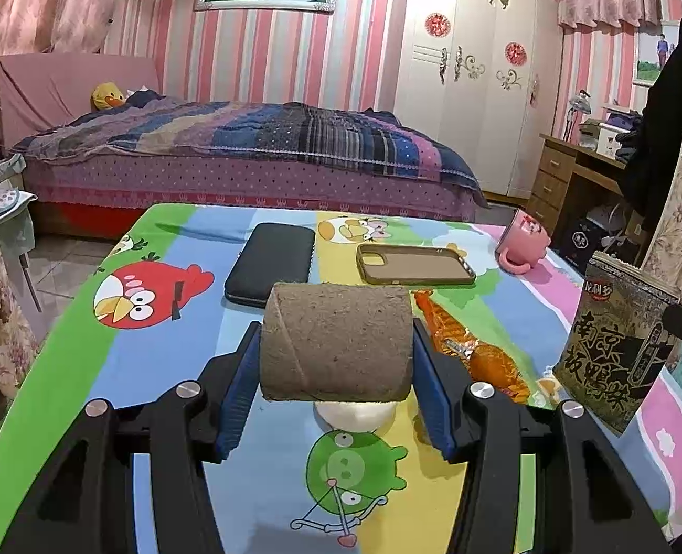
<question>How far away from the viewer does the spot at [117, 161] sit? A rough figure will do.</question>
<answer>Roughly 38 inches.</answer>
<question>What distance separates the spot at [384, 170] from the camera? A rough figure will do.</question>
<answer>About 43 inches from the camera.</answer>
<question>how far away is the spot at [325, 321] from the camera in this shot
A rough figure will do.</question>
<answer>Estimated at 5 inches.</answer>
